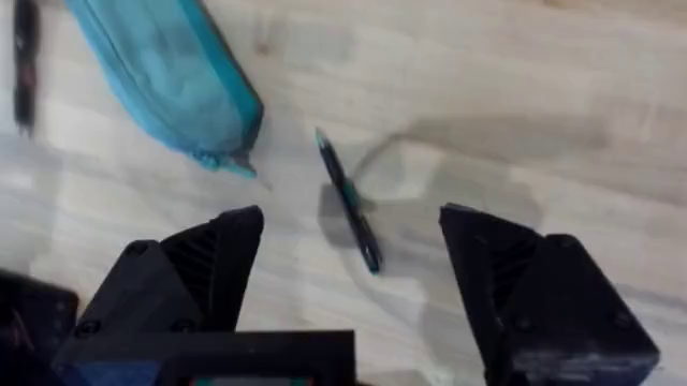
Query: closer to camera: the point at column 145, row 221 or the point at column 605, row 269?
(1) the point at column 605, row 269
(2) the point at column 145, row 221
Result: 1
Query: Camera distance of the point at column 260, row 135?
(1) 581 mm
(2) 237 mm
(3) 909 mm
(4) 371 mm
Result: 4
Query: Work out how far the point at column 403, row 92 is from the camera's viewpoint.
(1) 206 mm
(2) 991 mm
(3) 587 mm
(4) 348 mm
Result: 4
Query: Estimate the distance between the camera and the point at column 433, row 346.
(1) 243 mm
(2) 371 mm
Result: 2
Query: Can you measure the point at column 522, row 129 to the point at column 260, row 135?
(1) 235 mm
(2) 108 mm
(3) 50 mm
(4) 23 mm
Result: 1
